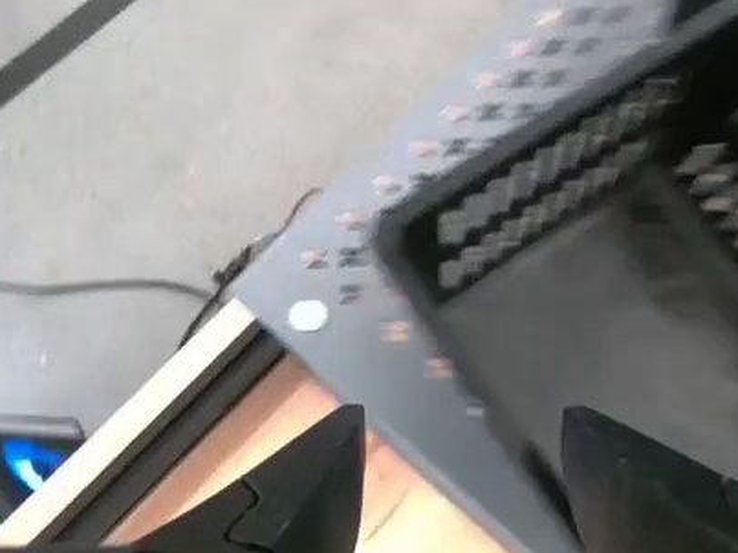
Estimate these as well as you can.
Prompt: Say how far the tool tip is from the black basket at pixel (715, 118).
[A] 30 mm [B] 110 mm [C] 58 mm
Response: [B]

